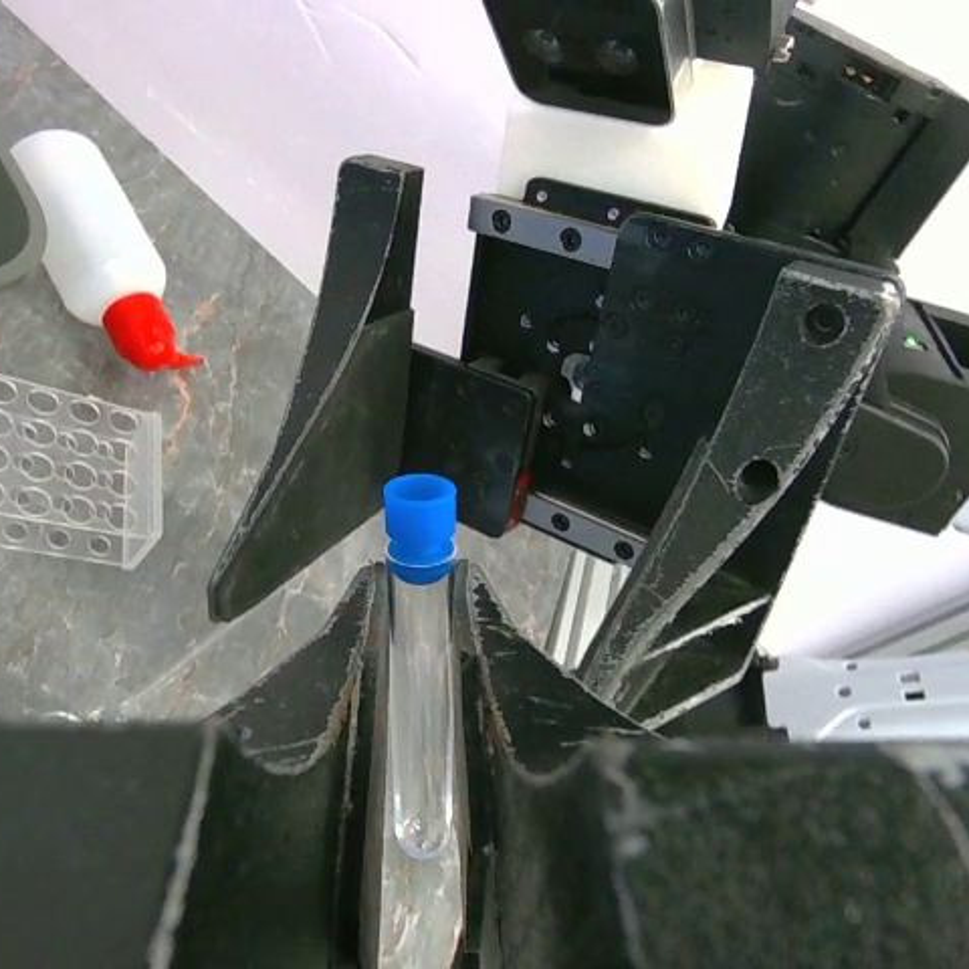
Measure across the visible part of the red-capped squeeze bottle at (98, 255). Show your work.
Physical span ~ 15.1 cm
Edge pixels: (33, 133), (159, 368)
Apparent span = sqrt((159 - 33)**2 + (368 - 133)**2) = 267 px
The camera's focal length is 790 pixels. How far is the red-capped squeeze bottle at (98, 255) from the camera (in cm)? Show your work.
Distance = focal length * physical span / apparent span = 790 * 15.1 / 267 = 44.7 cm
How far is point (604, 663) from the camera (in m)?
0.154
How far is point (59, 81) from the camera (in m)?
0.563
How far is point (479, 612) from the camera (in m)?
0.117
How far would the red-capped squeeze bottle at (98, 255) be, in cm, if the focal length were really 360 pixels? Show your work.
Distance = focal length * physical span / apparent span = 360 * 15.1 / 267 = 20.4 cm
